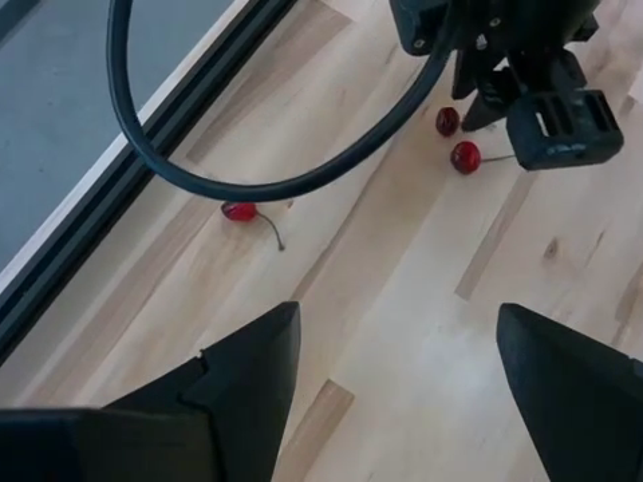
### Which of the two, the red cherry located at (448, 115) or the stem located at (281, 247), is closer to the gripper's fingertips right now? Answer in JSON.
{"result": "stem"}

### Is the black frame rail located at (7, 320) horizontally offset to the right of the gripper? Answer in JSON.
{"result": false}

### So if the arm pushes the gripper 0.07m forward, do the fingertips end up past the black frame rail located at (7, 320) or not? Answer in JSON.
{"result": false}

### For the gripper to move toward the black frame rail located at (7, 320), is the correct image-space direction up or down? Answer in JSON.
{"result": "down"}

